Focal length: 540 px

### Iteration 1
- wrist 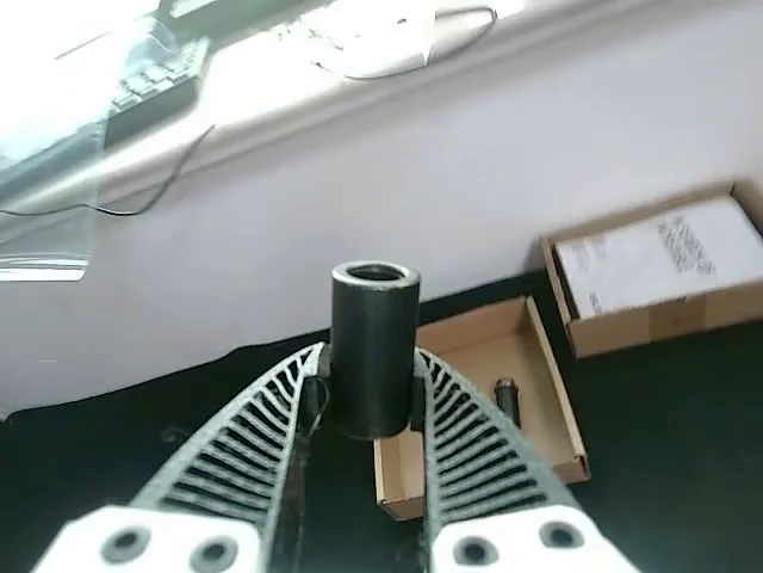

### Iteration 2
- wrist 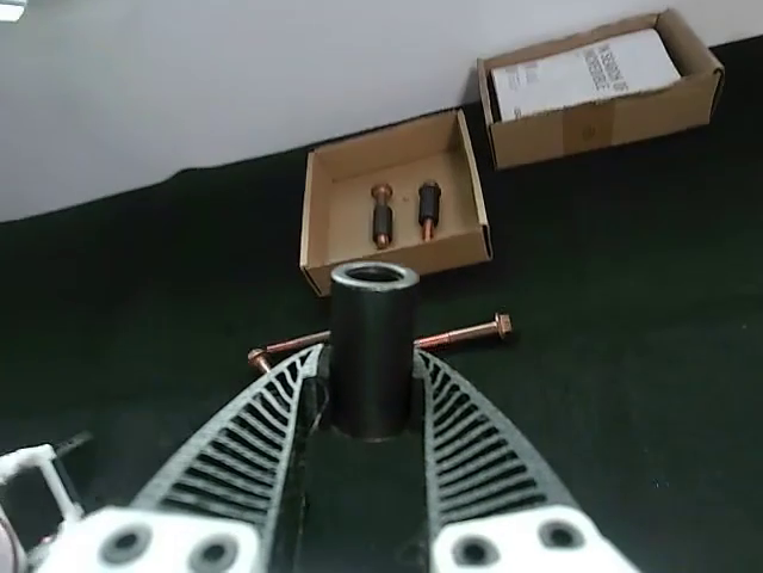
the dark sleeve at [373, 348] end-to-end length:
1.7 inches.
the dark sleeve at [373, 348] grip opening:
0.7 inches.
